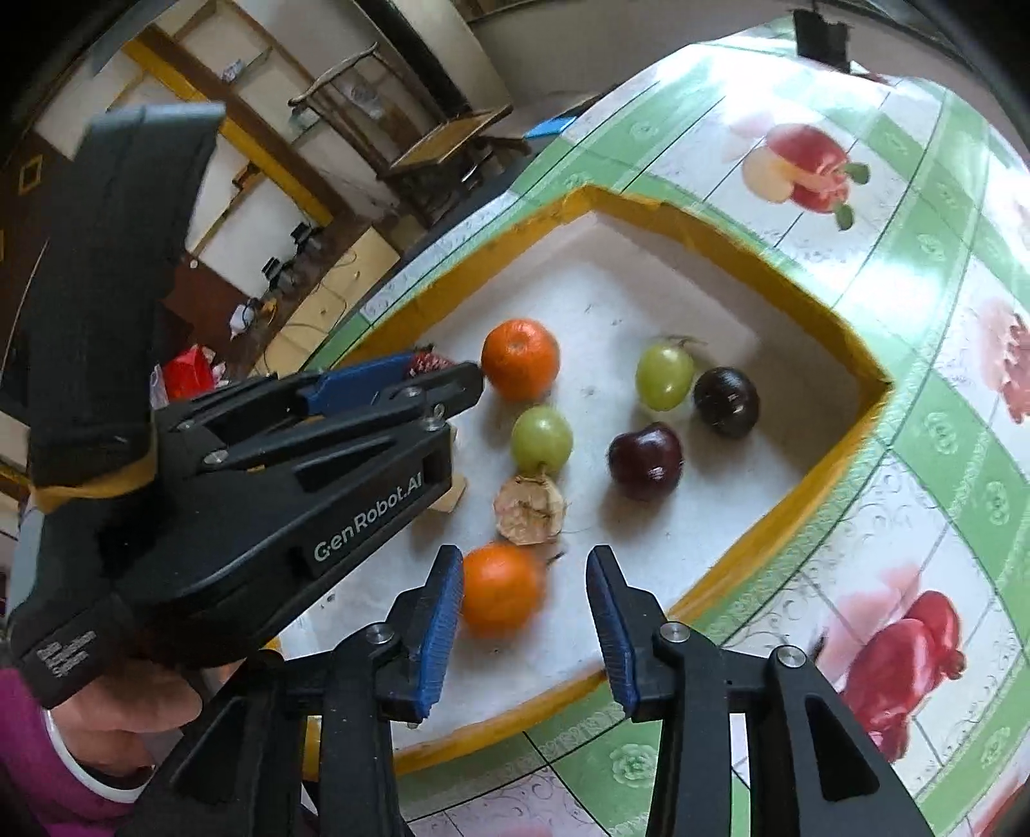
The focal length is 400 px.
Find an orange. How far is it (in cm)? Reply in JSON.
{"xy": [520, 358], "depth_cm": 16.4}
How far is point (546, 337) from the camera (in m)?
0.167
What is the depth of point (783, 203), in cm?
15.4
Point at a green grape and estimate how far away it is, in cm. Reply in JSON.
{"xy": [663, 370], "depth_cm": 14.4}
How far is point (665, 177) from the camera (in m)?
0.186
